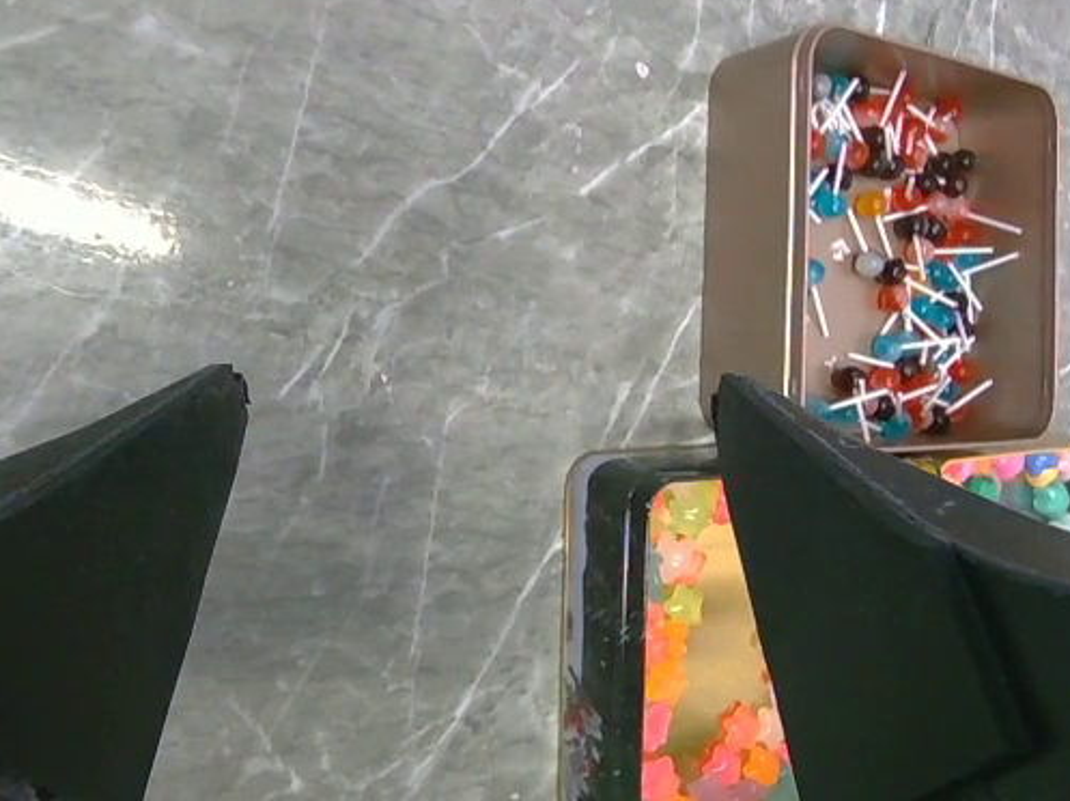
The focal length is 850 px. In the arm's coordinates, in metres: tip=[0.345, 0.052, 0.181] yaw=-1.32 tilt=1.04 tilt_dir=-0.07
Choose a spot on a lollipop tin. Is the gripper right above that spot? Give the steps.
Lollipop tin: pixel (883, 233)
Spot straight below the gripper: (269, 367)
Gap right in the picture ≈ 0.312 m
Gap up in the picture ≈ 0.072 m
Picture right, in the arm's axes = (cos(yaw), sin(yaw)) = (cos(-1.32), sin(-1.32)) = (0.248, -0.969)
Picture up, in the arm's axes = (-sin(yaw), cos(yaw)) = (0.969, 0.248)
Move = gap right × picture right + gap up × picture up = 0.312 × (0.248, -0.969) + 0.072 × (0.969, 0.248) = (0.147, -0.284) m
Target = tip + move = (0.345, 0.052) + (0.147, -0.284) = (0.492, -0.232) m
Length of the move = √(0.147² + (-0.284)²) = 0.320 m
Lined up (within 0.02 m)? 0.320 ≥ 0.02, so no
